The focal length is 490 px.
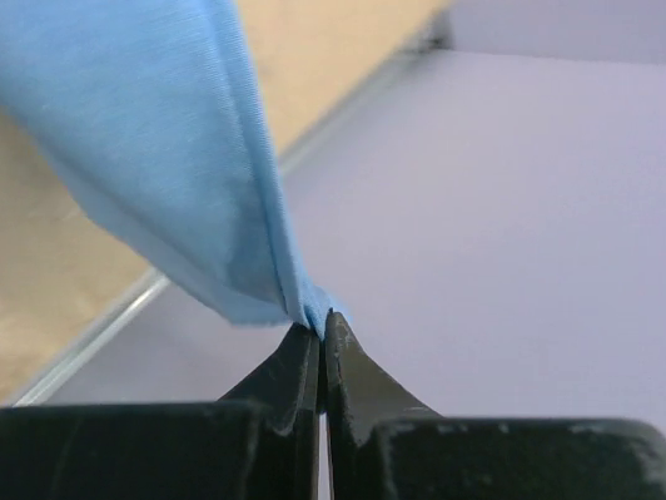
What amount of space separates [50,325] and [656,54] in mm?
578

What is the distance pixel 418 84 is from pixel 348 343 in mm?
534

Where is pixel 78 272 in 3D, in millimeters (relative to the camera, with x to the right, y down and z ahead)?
(-173, 15, 331)

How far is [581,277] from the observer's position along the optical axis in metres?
0.339

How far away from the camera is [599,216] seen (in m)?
0.372

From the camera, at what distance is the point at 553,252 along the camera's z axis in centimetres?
36.1

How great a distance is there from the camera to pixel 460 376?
313 millimetres

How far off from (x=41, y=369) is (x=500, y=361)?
30.7cm

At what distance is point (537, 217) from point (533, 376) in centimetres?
14.3

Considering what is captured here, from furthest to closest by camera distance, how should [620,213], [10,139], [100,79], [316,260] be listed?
[316,260] > [620,213] > [10,139] > [100,79]

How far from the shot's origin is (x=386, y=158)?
1.650 ft

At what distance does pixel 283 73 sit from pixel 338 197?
12.5cm

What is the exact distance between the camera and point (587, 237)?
14.21 inches

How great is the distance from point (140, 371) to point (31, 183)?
15.9cm

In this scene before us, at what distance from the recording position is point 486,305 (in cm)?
34.5

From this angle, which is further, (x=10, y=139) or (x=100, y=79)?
(x=10, y=139)

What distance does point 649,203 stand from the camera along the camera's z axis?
366 mm

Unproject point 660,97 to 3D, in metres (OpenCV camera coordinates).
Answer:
(0.297, -0.138, 0.448)

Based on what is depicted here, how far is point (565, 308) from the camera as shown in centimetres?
32.6

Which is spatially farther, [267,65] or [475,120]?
[475,120]

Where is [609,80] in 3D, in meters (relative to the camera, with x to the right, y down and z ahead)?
(0.273, -0.167, 0.489)

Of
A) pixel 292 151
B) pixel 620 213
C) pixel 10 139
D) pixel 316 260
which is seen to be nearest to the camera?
pixel 10 139

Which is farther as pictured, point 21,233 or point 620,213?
point 620,213
